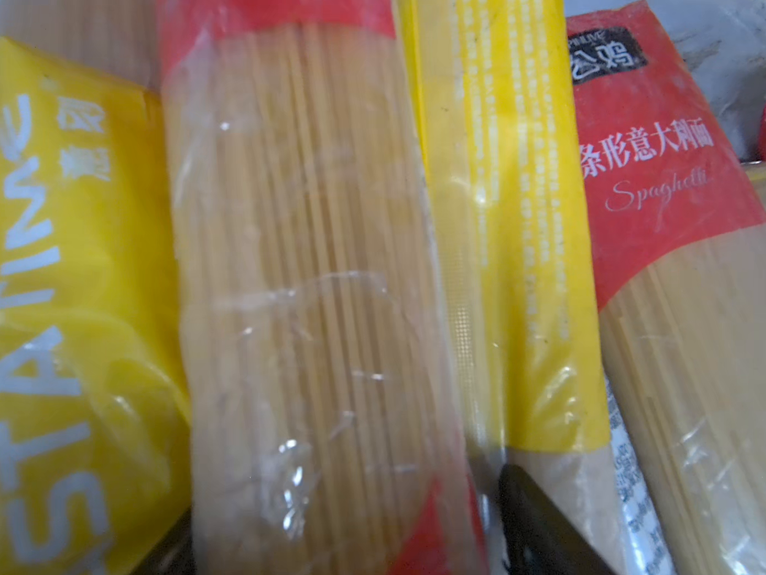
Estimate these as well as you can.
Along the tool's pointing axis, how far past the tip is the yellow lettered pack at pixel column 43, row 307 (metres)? approximately 0.007 m
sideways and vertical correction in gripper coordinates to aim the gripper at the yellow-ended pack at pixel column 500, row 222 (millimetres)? 32 mm right / 59 mm up
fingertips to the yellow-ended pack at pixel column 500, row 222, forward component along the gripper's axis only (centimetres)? approximately 2.6 cm
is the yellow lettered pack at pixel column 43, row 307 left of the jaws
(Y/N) Y
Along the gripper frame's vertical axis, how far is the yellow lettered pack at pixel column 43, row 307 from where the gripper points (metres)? 0.048 m up
